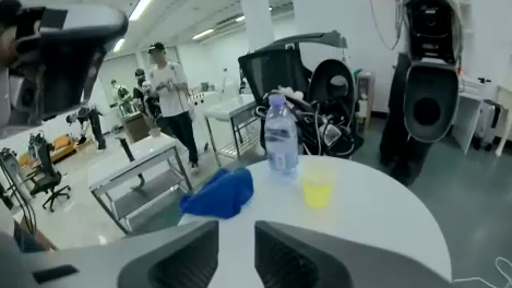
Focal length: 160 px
the blue cloth overall length ... 0.14 m
the blue cloth grip opening ... 0.09 m
depth to the blue cloth ... 0.30 m
